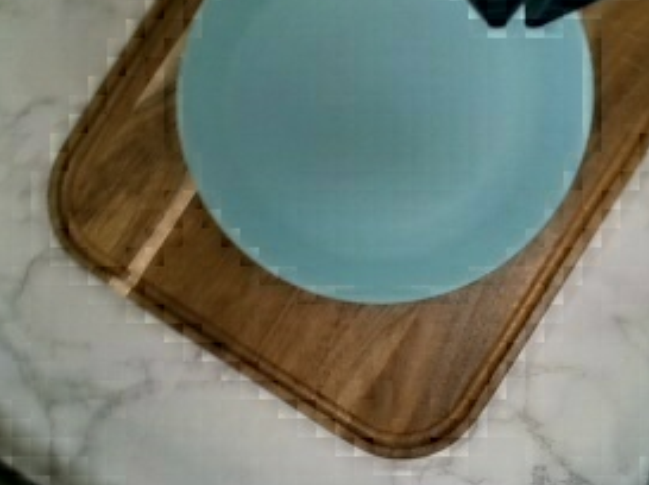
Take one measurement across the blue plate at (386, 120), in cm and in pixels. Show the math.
Real size ≈ 24.7 cm
Edges: (191, 31), (552, 209)
Size in the image = sqrt((552 - 191)^2 + (209 - 31)^2) = 402 px
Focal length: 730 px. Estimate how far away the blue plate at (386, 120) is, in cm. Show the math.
Depth = focal length * real size / size in the image = 730 * 24.7 / 402 = 44.9 cm
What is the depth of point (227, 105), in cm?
46.3
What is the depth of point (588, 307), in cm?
46.6
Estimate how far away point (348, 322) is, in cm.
46.6
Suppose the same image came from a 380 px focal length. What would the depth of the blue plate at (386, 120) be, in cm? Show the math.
Depth = focal length * real size / size in the image = 380 * 24.7 / 402 = 23.3 cm
